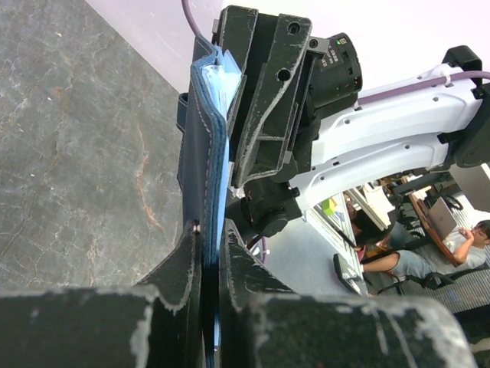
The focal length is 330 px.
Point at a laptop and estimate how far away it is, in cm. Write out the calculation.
Position in the image: (443, 221)
Edges: (433, 204), (450, 233)
Span in the image = sqrt((450 - 433)^2 + (233 - 204)^2) = 34 px
Actual span: about 29.6 cm
Depth = focal length * actual span / span in the image = 330 * 29.6 / 34 = 287.3 cm
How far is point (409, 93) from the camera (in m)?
0.355
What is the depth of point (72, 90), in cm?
46.0
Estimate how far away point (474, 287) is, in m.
3.313
